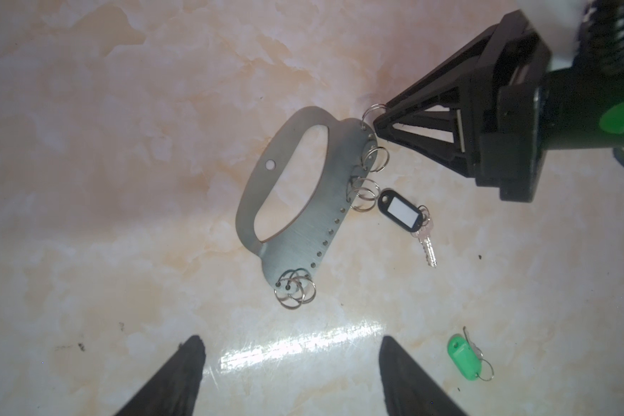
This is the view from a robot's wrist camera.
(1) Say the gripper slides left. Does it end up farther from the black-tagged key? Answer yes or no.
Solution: yes
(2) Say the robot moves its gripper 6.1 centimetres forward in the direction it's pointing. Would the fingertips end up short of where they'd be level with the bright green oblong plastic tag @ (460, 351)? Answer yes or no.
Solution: yes
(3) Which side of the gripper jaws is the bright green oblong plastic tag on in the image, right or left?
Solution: right
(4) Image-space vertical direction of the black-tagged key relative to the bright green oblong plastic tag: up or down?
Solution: up
